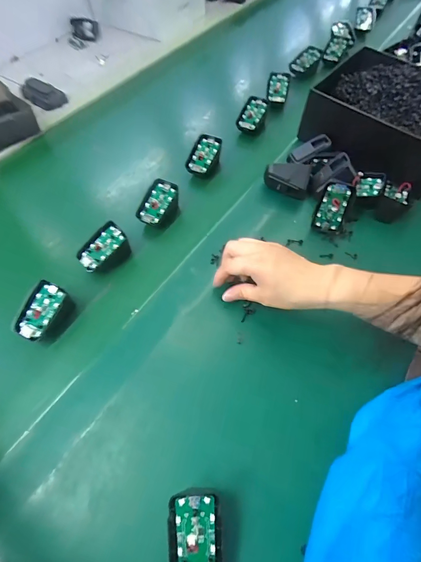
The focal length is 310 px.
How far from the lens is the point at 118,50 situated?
0.804m

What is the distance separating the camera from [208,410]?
0.332 m

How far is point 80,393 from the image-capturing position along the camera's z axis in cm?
34.3

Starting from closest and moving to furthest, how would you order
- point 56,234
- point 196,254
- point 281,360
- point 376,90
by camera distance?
point 281,360
point 196,254
point 376,90
point 56,234

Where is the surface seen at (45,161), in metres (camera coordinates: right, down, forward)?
(-0.351, -0.254, 0.661)

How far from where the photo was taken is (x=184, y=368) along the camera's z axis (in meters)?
0.350

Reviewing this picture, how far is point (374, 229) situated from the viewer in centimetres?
47.5

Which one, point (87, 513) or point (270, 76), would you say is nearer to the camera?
point (87, 513)

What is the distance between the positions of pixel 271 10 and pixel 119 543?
121.7 centimetres

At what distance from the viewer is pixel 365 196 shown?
1.490 feet

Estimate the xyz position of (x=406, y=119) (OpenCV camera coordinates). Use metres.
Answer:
(0.296, -0.245, 0.470)

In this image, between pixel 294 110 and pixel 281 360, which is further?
pixel 294 110

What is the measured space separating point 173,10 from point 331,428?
3.051ft

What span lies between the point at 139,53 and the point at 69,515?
96.3 centimetres

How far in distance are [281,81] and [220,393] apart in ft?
1.985

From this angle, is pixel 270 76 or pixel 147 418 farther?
pixel 270 76

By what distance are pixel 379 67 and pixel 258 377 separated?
0.550 meters

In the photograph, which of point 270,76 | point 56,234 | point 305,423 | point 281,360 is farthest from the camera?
point 56,234

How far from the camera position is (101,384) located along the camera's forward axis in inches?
13.64

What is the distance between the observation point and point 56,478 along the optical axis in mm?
294

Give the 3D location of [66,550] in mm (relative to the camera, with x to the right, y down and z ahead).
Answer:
(-123, 231, 266)

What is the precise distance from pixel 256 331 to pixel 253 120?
0.404 m

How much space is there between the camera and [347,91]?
50.4 cm
